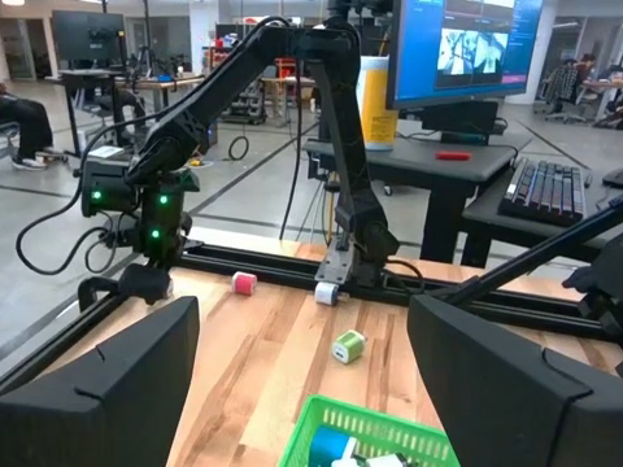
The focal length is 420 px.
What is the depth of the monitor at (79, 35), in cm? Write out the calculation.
Physical size ≈ 60.9 cm
Edge pixels: (53, 35), (122, 35)
Size in the image = 122 - 53 = 69 px
Depth = focal length * physical size / size in the image = 420 * 60.9 / 69 = 370.7 cm
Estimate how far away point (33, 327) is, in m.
2.023
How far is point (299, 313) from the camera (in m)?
0.653
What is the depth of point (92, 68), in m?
3.996
